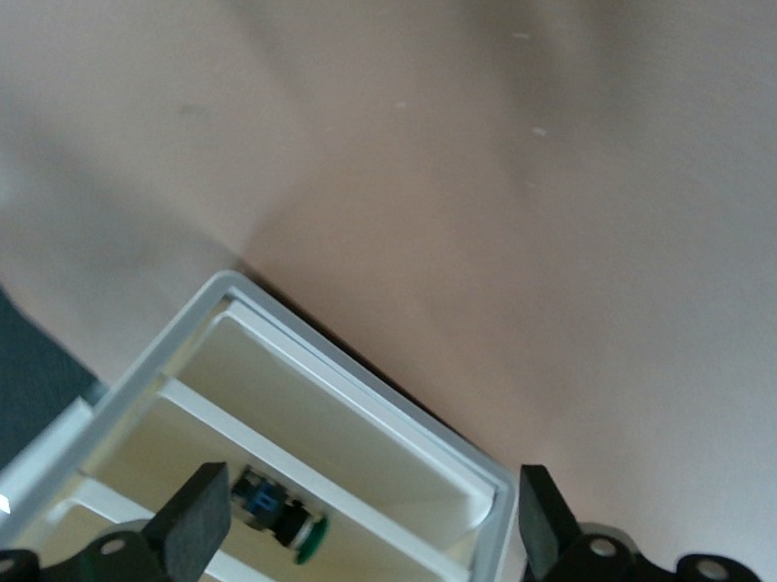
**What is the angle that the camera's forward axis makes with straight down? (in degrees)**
roughly 51°

